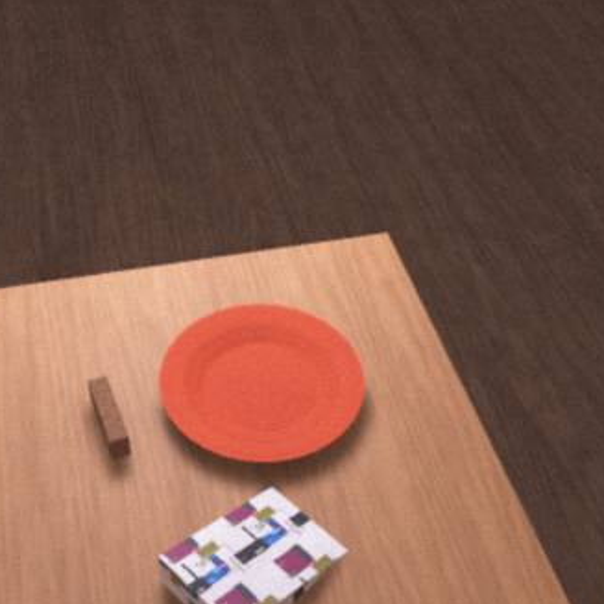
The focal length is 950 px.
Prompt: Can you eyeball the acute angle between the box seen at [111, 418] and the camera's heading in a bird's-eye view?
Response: 26°

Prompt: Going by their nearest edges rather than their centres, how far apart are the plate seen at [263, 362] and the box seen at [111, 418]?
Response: 1.4 inches

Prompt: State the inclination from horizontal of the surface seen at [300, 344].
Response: 22°

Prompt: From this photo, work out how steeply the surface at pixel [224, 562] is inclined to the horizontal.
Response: 17°

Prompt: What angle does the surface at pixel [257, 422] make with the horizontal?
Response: 1°

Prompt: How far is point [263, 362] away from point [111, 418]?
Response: 5.5 inches

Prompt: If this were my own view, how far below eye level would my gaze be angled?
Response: 45°

